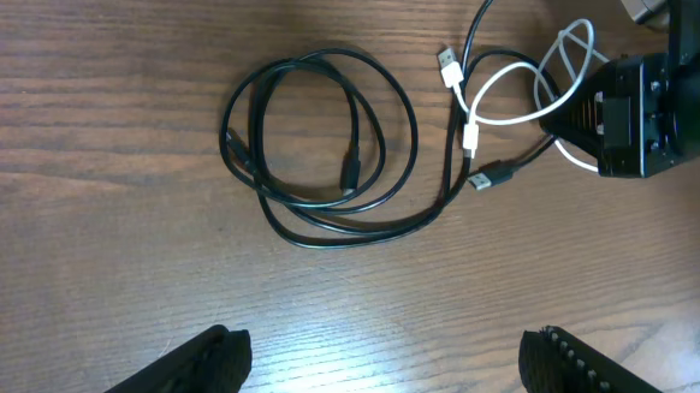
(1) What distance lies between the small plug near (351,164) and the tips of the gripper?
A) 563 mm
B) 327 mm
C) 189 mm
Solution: C) 189 mm
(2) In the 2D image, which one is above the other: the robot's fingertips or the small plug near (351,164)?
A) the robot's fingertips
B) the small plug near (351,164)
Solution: B) the small plug near (351,164)
